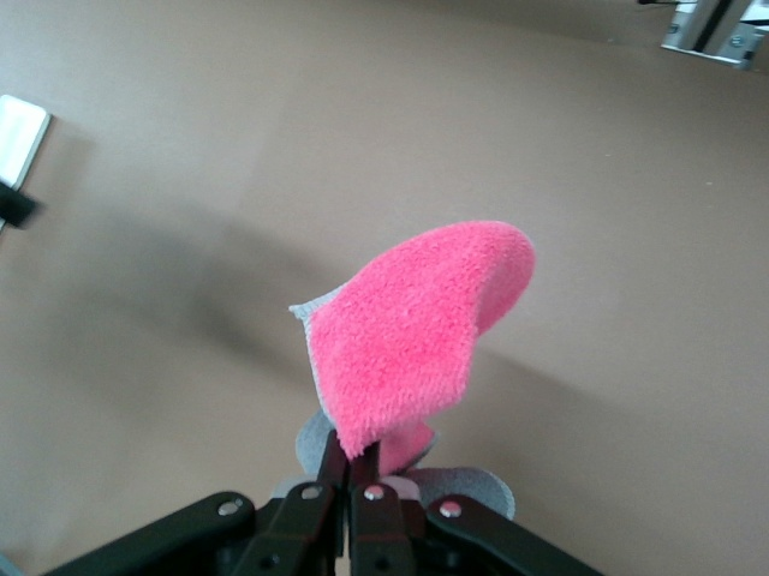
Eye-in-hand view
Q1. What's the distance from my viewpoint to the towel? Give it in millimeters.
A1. About 154 mm.

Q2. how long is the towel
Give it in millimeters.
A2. About 93 mm.

